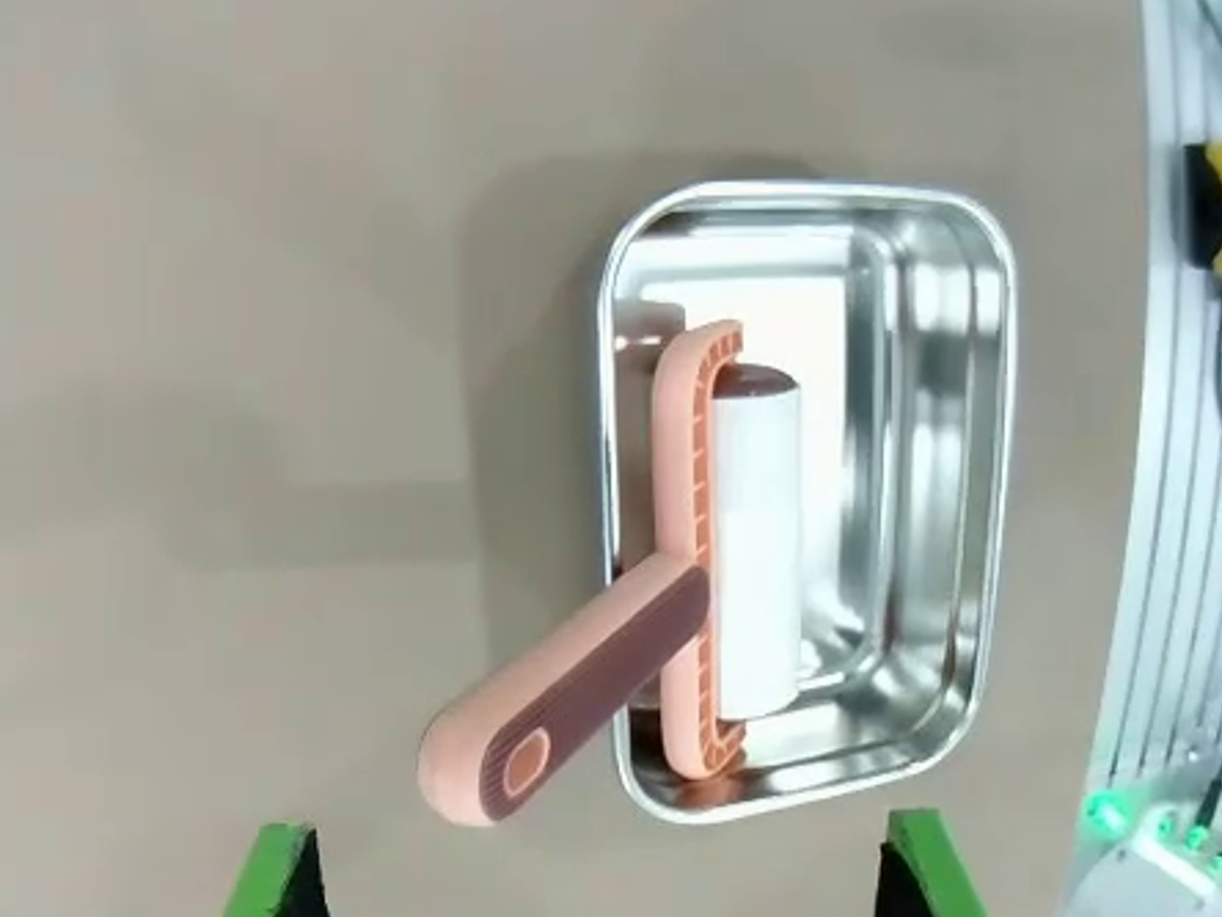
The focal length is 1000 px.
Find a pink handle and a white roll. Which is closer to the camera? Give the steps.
Pink handle: pixel (499, 742), depth ≈ 18.6 cm
White roll: pixel (758, 425), depth ≈ 27.2 cm
Compare the depths: 18.6 < 27.2
Answer: pink handle
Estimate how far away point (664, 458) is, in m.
0.26
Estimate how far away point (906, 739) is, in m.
0.32
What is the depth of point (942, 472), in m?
0.31
